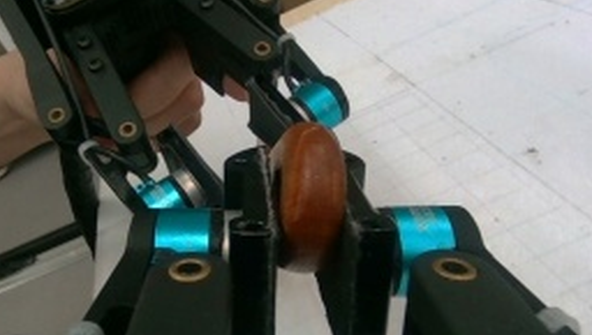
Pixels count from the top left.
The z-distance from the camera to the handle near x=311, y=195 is 87 millimeters.
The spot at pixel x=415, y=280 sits 73 millimeters from the camera.
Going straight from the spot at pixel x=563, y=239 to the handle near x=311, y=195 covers 186 millimeters.
